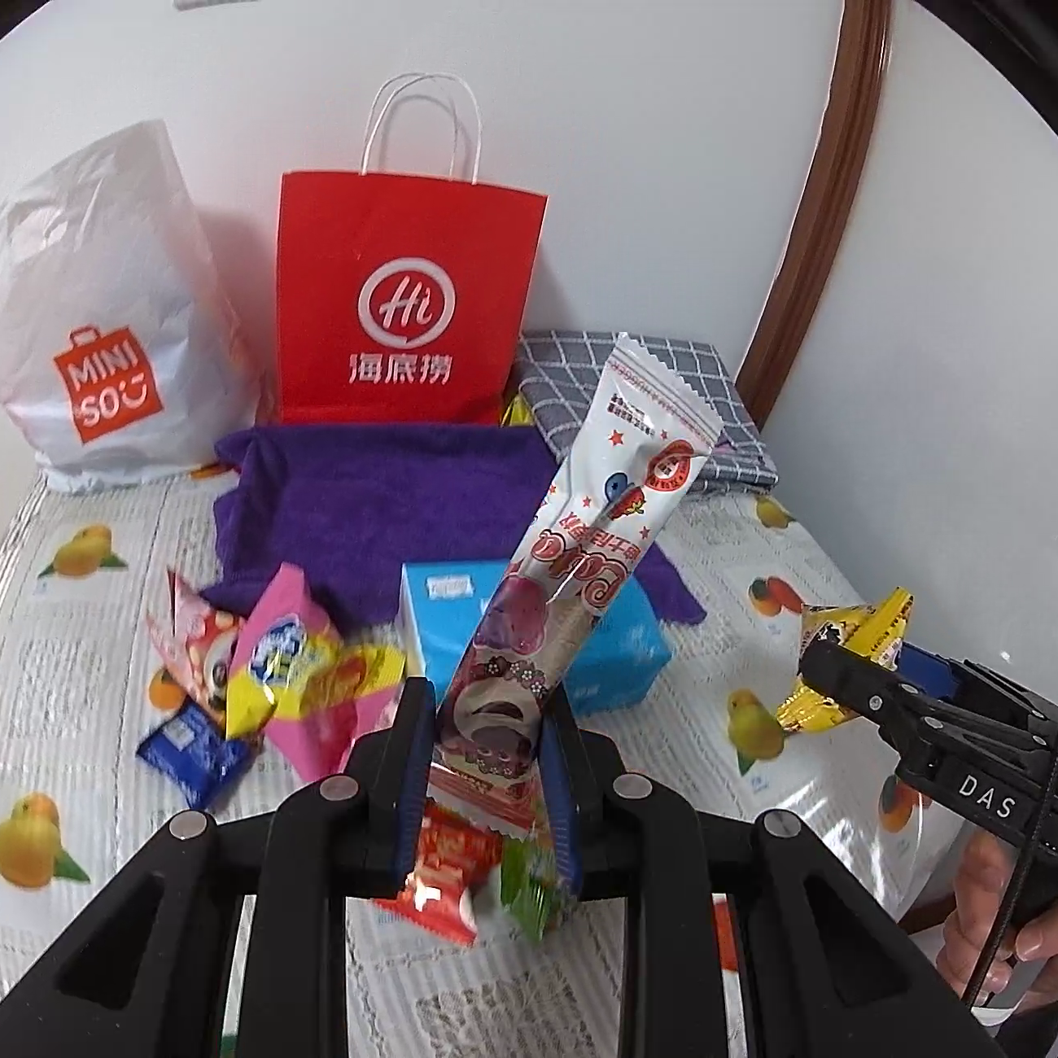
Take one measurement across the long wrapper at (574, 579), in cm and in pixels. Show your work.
Real span ≈ 2.3 cm
Edges: (516, 551), (611, 598)
Apparent span = sqrt((611 - 516)^2 + (598 - 551)^2) = 106 px
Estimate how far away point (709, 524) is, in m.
0.505
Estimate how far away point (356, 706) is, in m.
0.268
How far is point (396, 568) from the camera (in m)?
0.369
